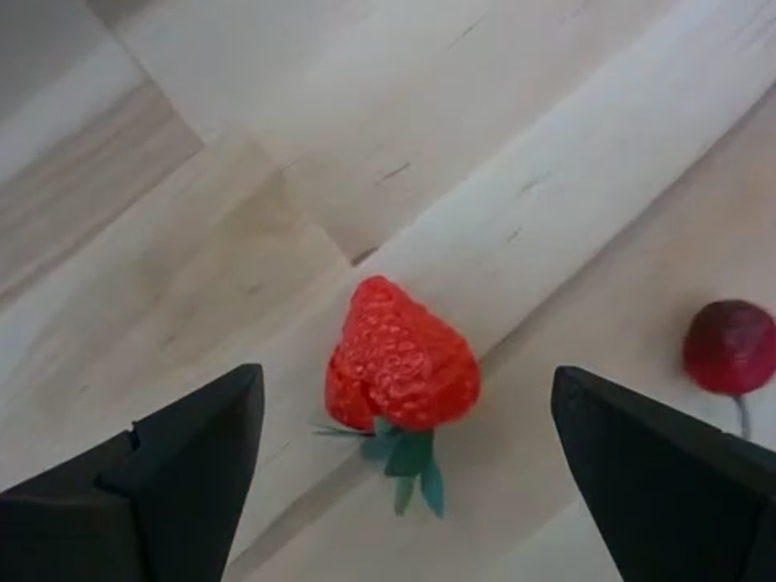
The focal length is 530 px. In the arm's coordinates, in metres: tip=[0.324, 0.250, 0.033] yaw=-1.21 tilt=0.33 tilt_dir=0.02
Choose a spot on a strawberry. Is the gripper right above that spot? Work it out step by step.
Strawberry: pixel (398, 356)
Going straight down, the gripper lands at: (411, 388)
Offset right in the picture ≈ -0.003 m
Offset up in the picture ≈ 0.006 m
Picture right, in the arm's axes = (cos(yaw), sin(yaw)) = (cos(-1.21), sin(-1.21)) = (0.353, -0.936)
Picture up, in the arm's axes = (-sin(yaw), cos(yaw)) = (0.936, 0.353)
Move = offset right × picture right + offset up × picture up = -0.003 × (0.353, -0.936) + 0.006 × (0.936, 0.353) = (0.005, 0.005) m
New position = tip + move = (0.324, 0.250) + (0.005, 0.005) = (0.329, 0.255) m
Length of the move = √(0.005² + 0.005²) = 0.007 m
Lined up (within 0.02 m)? 0.007 < 0.02, so yes
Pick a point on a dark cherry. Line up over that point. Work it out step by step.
Dark cherry: pixel (731, 346)
Going straight down, the gripper lands at: (411, 388)
Offset right in the picture ≈ 0.082 m
Offset up in the picture ≈ 0.005 m
Picture right, in the arm's axes = (cos(yaw), sin(yaw)) = (cos(-1.21), sin(-1.21)) = (0.353, -0.936)
Picture up, in the arm's axes = (-sin(yaw), cos(yaw)) = (0.936, 0.353)
Move = offset right × picture right + offset up × picture up = 0.082 × (0.353, -0.936) + 0.005 × (0.936, 0.353) = (0.034, -0.075) m
New position = tip + move = (0.324, 0.250) + (0.034, -0.075) = (0.358, 0.175) m
Length of the move = √(0.034² + (-0.075)²) = 0.082 m
Already lined up (within 0.02 m)? 0.082 ≥ 0.02, so no
